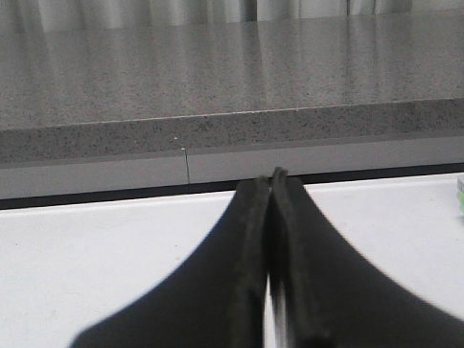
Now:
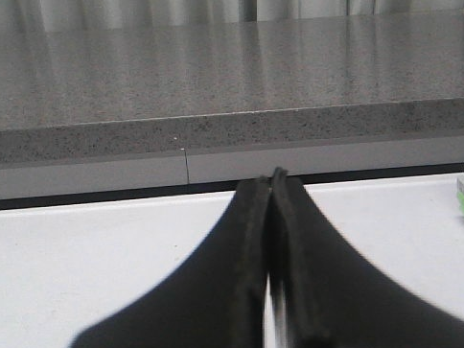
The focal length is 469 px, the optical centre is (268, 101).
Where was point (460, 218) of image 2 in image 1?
[461, 217]
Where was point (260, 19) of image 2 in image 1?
[260, 19]
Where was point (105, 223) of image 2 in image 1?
[106, 223]
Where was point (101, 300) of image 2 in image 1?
[101, 300]
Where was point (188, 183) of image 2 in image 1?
[188, 183]
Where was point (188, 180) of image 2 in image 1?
[188, 180]
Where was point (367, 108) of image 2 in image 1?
[368, 108]
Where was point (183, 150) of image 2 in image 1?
[184, 149]
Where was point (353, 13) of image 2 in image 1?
[353, 13]
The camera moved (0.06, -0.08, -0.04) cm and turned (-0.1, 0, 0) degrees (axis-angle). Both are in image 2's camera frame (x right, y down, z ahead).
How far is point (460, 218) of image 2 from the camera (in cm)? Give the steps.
In image 1: (461, 217)
Lens distortion: small
With the camera's turn undone = (461, 217) rotated by (0.1, 0, 0) degrees = (461, 216)
Parallax in y = 216 - 218 = -2 px, too small to triangulate
Estimated depth ≈ 46.8 cm
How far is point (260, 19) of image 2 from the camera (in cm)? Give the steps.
In image 1: (260, 19)
Lens distortion: small
With the camera's turn undone = (260, 19) rotated by (0.1, 0, 0) degrees = (260, 18)
Parallax in y = 18 - 19 = -1 px, too small to triangulate
Estimated depth ≈ 110.8 cm
